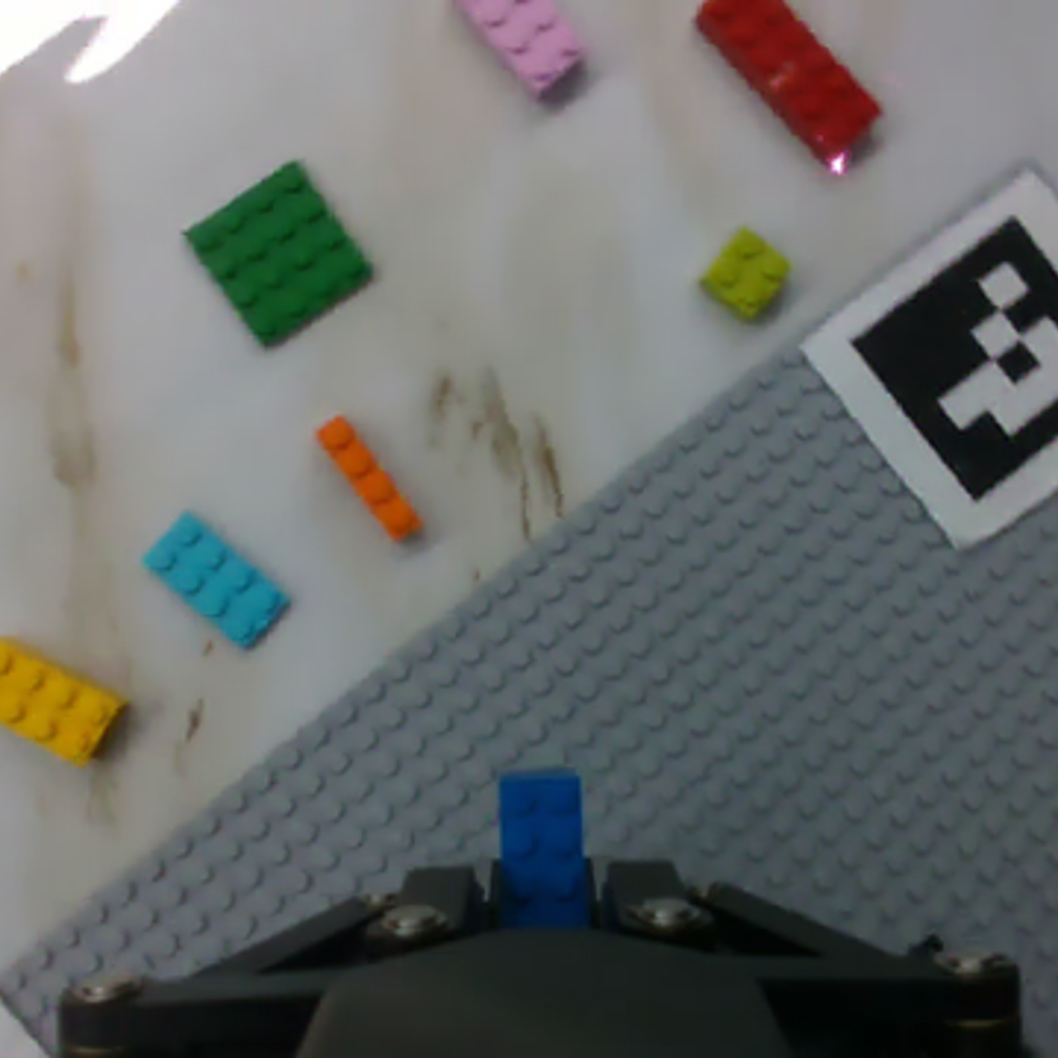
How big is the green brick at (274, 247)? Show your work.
Physical size: about 3.3 cm
Edge pixels: (239, 195), (320, 314)
Apparent size = sqrt((320 - 239)^2 + (314 - 195)^2) = 144 px
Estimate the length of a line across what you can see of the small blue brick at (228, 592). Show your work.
Physical size: about 3.3 cm
Edge pixels: (163, 535), (269, 628)
Apparent size = sqrt((269 - 163)^2 + (628 - 535)^2) = 141 px
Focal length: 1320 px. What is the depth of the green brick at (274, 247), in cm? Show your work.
Depth = focal length * physical size / apparent size = 1320 * 3.3 / 144 = 30.2 cm
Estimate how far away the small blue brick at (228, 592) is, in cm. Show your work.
Depth = focal length * physical size / apparent size = 1320 * 3.3 / 141 = 30.9 cm
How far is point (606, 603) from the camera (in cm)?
31.7
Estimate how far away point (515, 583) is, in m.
0.32
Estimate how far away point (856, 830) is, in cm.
32.0
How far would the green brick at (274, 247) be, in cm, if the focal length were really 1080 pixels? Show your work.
Depth = focal length * physical size / apparent size = 1080 * 3.3 / 144 = 24.8 cm
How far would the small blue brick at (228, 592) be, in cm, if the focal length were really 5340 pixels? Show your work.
Depth = focal length * physical size / apparent size = 5340 * 3.3 / 141 = 125.0 cm
